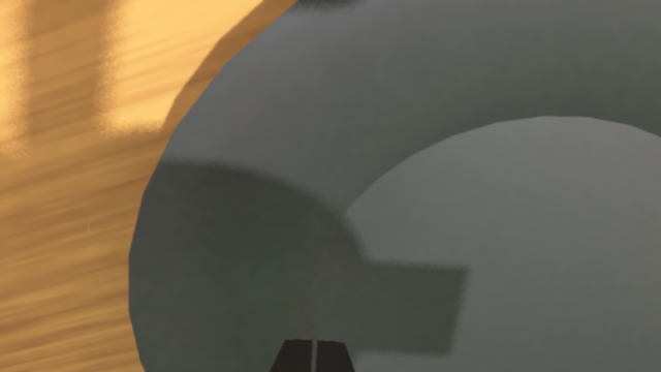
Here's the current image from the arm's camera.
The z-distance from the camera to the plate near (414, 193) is 100 mm.
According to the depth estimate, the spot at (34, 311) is 123 mm from the camera.
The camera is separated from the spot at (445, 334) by 117 mm.
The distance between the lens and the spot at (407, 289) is 112 mm.
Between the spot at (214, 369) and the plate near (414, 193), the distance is 55 mm.
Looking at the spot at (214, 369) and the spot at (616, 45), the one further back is the spot at (214, 369).
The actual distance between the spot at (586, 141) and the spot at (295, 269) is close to 58 mm.
